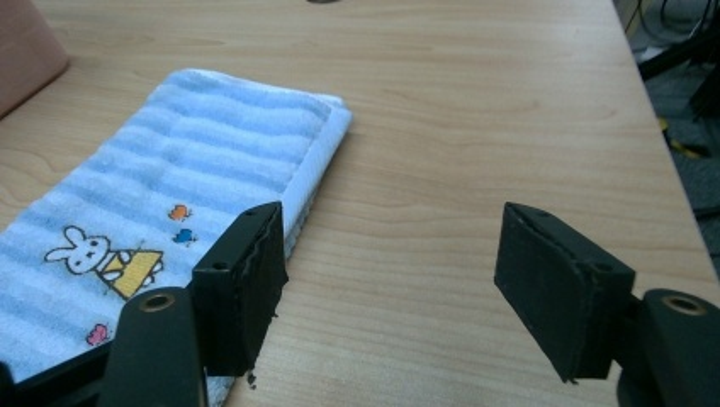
Tell me the distance between pixel (x=479, y=116) and pixel (x=158, y=280). Give it in millimeters. Return JSON.
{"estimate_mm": 192}
Along the viewing direction, how far away is pixel (x=559, y=167)? Give it in millimeters. Return JSON.
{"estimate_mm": 193}
Along the viewing direction, how far away is pixel (x=167, y=139)? Give it in millimeters. Return JSON.
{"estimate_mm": 208}
Tell me the distance from the camera to pixel (x=316, y=51). Give it in millimeters. Return JSON.
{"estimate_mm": 290}
Compare pixel (x=158, y=280) with pixel (x=561, y=92): which one is closer to the camera? Return JSON.
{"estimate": "pixel (x=158, y=280)"}
Tell which is farther away: pixel (x=124, y=177) or pixel (x=479, y=116). Return JSON.
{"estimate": "pixel (x=479, y=116)"}
how far is it pixel (x=167, y=139) to pixel (x=559, y=167)
Give it in millimeters. Return JSON.
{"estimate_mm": 215}
